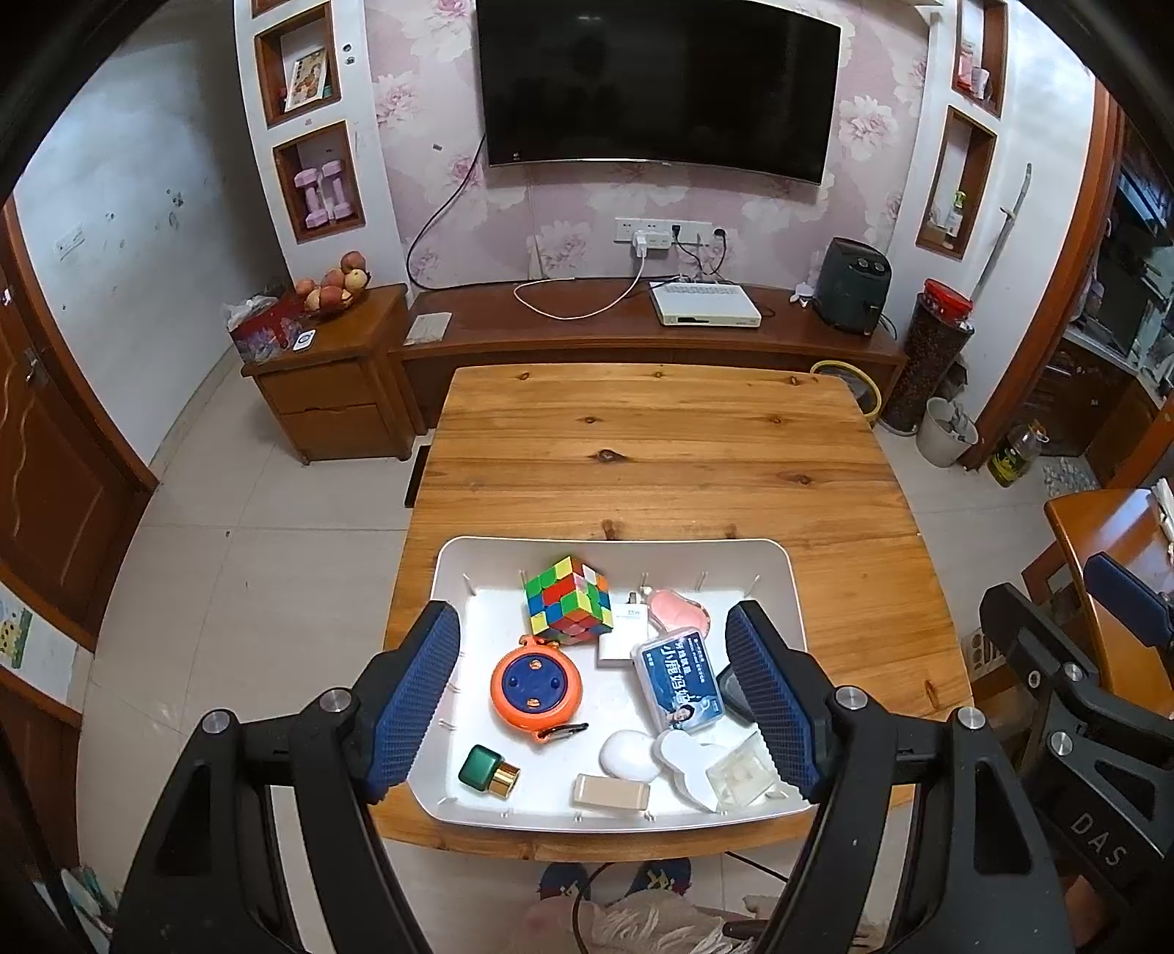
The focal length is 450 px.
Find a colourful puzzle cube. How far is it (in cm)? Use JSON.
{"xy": [569, 597], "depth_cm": 36.6}
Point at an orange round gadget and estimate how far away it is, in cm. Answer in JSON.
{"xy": [536, 687], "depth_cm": 33.8}
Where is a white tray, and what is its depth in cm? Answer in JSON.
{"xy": [478, 571], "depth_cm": 42.1}
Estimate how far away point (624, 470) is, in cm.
54.6
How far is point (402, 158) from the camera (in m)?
1.055
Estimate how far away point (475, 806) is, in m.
0.310
